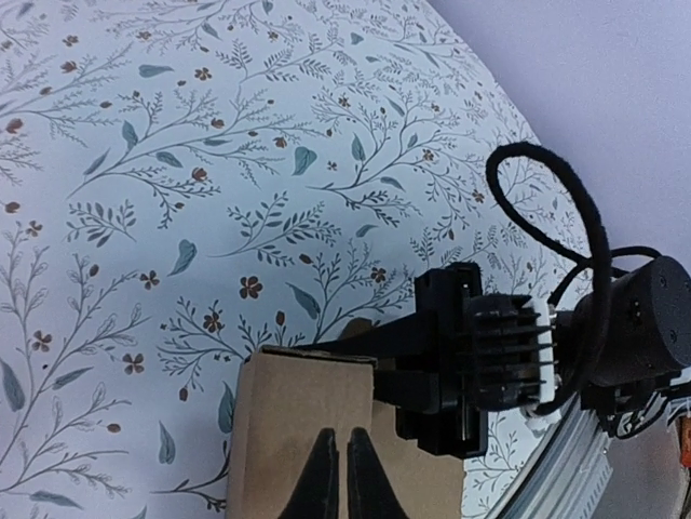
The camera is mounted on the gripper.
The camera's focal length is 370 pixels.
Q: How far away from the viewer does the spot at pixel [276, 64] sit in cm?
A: 33.4 centimeters
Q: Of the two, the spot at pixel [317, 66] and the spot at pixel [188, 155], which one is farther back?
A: The spot at pixel [317, 66]
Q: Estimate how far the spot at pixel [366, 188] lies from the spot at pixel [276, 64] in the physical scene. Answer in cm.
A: 15.9 centimeters
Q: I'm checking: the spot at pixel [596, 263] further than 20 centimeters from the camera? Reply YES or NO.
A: NO
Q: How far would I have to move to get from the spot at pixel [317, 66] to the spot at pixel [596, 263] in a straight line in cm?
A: 34.9 centimeters
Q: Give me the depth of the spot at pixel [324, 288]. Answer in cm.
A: 27.0 centimeters
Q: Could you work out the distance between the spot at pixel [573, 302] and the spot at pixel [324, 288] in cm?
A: 35.7 centimeters
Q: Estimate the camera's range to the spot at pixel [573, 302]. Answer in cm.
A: 42.1 centimeters
